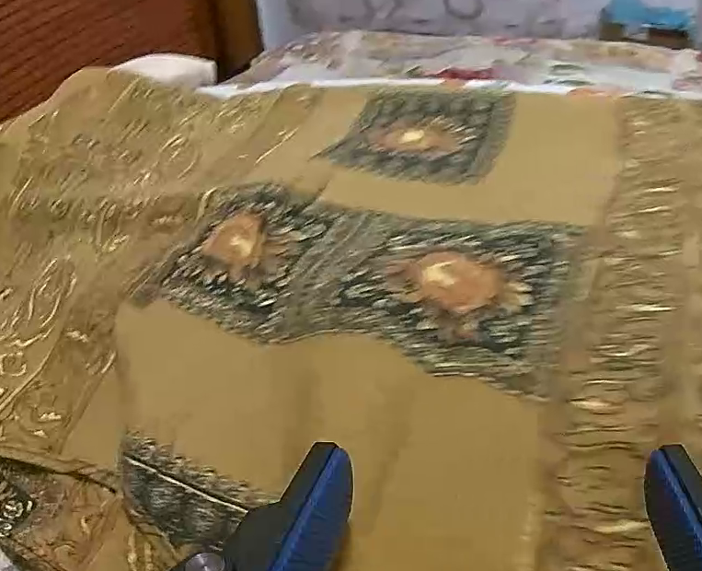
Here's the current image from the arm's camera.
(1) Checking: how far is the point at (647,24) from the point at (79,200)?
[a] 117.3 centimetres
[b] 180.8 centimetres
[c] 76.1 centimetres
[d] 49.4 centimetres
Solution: b
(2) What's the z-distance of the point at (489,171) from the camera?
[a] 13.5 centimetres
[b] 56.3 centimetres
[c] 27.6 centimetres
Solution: c
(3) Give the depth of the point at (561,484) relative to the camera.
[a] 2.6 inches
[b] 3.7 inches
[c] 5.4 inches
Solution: c
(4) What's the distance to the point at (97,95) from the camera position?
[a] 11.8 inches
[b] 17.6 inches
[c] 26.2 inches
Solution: b
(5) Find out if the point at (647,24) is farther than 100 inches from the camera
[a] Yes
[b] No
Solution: b
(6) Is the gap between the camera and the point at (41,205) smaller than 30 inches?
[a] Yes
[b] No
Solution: a
